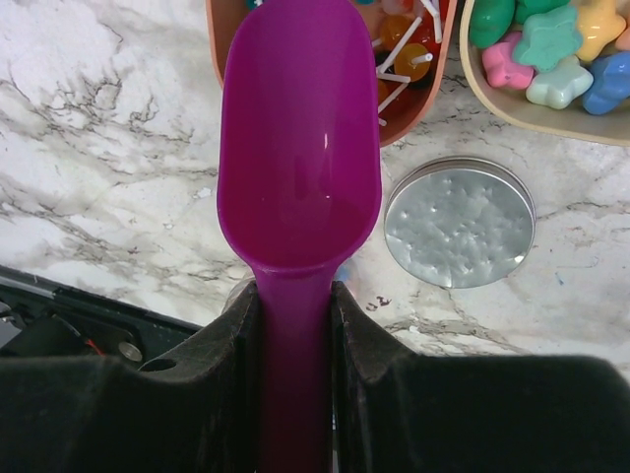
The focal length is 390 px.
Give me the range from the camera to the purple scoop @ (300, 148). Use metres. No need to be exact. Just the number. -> 0.15
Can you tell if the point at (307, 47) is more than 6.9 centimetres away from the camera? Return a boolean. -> true
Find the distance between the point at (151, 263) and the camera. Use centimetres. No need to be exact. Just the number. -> 34
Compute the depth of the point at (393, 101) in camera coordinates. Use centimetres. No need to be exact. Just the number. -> 18
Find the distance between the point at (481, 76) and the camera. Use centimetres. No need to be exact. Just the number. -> 16
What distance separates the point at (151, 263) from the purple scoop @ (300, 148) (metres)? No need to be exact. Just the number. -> 0.24
